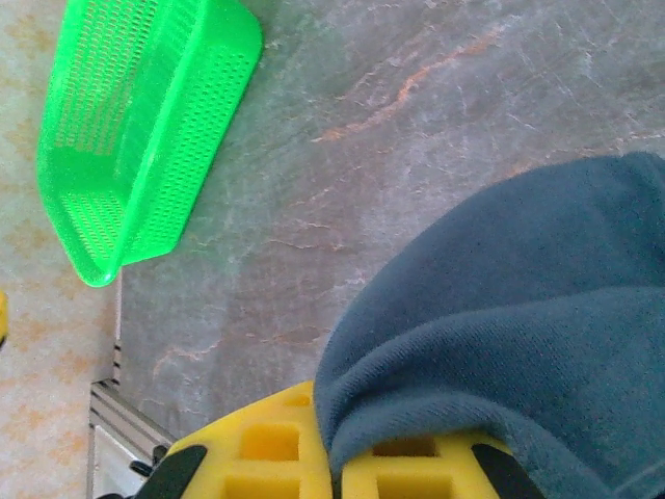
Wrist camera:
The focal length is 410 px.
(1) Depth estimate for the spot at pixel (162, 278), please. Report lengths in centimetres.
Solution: about 54.6 centimetres
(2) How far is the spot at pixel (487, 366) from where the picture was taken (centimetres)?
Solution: about 7.8 centimetres
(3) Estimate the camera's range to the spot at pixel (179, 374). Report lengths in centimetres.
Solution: about 52.8 centimetres
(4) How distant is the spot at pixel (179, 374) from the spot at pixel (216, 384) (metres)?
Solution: about 0.079 metres
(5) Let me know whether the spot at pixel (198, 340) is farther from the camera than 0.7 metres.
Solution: no
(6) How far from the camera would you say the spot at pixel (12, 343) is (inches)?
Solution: about 23.1 inches
